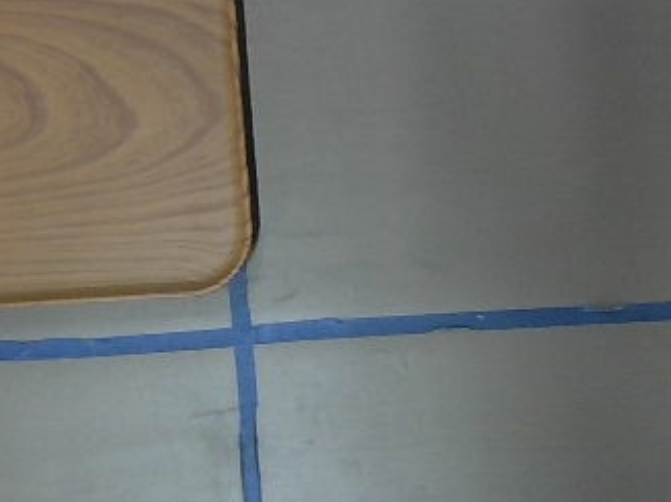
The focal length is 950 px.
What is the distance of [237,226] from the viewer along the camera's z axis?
1.612 feet

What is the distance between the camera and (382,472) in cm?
49.4

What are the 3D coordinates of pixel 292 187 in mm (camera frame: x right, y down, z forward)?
(-22, -33, 493)

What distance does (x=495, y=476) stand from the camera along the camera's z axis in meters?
0.491

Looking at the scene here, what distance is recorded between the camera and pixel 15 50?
1.629 feet

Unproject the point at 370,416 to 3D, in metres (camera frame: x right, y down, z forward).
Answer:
(0.018, 0.087, 0.494)

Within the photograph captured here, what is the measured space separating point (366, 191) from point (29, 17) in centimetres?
19.6

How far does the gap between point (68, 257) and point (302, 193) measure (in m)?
0.127

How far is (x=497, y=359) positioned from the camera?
0.489 meters

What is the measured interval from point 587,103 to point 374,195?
0.389 feet

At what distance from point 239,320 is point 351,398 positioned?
7.2cm

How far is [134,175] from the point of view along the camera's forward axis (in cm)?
49.5

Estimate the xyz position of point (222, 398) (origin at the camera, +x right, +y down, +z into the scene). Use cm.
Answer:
(-5.9, 7.8, 49.8)

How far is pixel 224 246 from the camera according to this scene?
0.492m

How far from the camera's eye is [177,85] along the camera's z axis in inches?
19.37

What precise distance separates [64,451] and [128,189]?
5.64 inches

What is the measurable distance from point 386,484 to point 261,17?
25.1cm

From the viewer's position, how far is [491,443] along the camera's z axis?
0.491m
